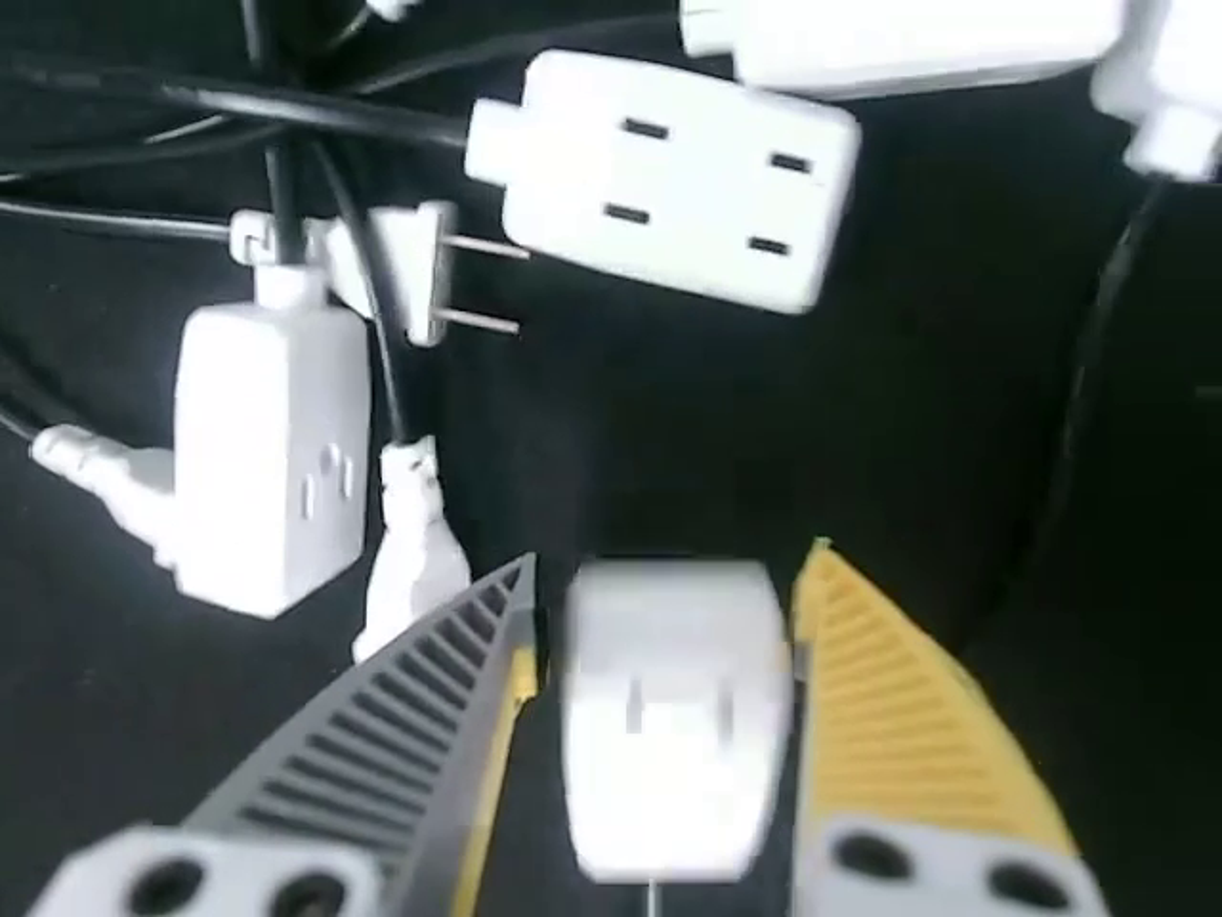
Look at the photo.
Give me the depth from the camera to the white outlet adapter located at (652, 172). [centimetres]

Maybe 12.5 cm.

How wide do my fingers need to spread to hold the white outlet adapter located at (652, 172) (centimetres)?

Approximately 2.9 cm.

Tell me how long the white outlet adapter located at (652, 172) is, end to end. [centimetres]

Roughly 5.6 cm.

